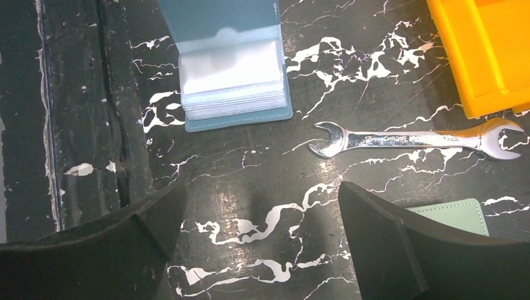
whats the distance gripper tips -> the wrench at x=477, y=137 -> 215 mm, roughly.
